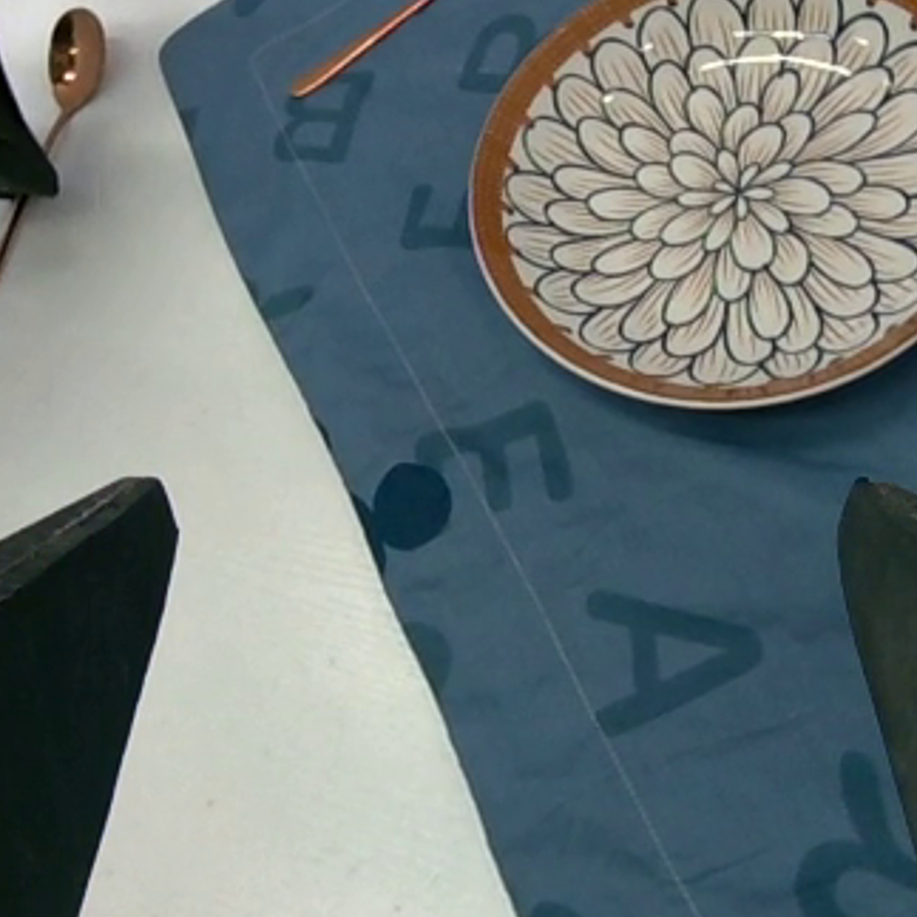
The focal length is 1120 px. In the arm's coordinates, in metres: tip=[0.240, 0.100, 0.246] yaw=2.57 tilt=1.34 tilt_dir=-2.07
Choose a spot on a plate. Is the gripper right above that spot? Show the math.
Plate: at (750, 177)
Going straight down, the gripper lands at: (744, 743)
Offset right in the picture: about 0.023 m
Offset up in the picture: about 0.212 m
Picture right, in the arm's axes = (cos(yaw), sin(yaw)) = (cos(2.57), sin(2.57)) = (-0.841, 0.541)
Picture up, in the arm's axes = (-sin(yaw), cos(yaw)) = (-0.541, -0.841)
Move = offset right * picture right + offset up * picture up = 0.023 * (-0.841, 0.541) + 0.212 * (-0.541, -0.841) = (-0.134, -0.166) m
New position = tip + move = (0.240, 0.100) + (-0.134, -0.166) = (0.106, -0.066) m
Distance to move = sqrt((-0.134)^2 + (-0.166)^2) = 0.213 m
Lined up (within 0.02 m)? 0.213 >= 0.02, so no
